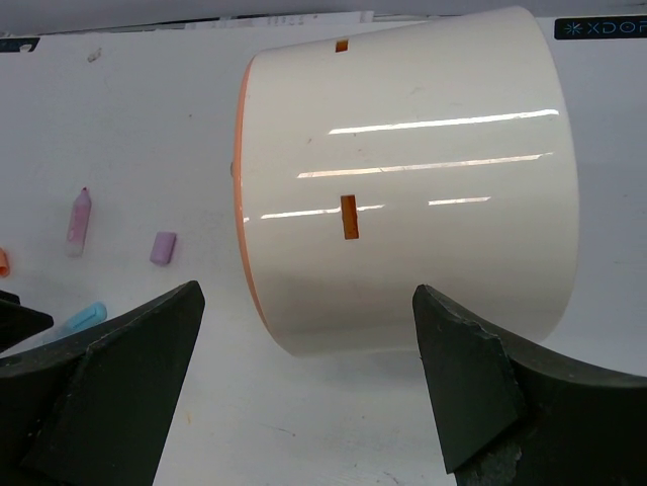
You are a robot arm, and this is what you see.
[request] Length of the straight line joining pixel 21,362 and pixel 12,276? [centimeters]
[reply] approximately 61.8 cm
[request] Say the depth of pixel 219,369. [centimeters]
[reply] approximately 44.0 cm
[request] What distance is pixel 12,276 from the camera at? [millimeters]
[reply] approximately 557 mm
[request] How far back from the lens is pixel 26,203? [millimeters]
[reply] approximately 600 mm
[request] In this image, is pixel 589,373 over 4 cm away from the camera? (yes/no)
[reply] yes
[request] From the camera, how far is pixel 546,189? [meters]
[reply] approximately 0.182 m
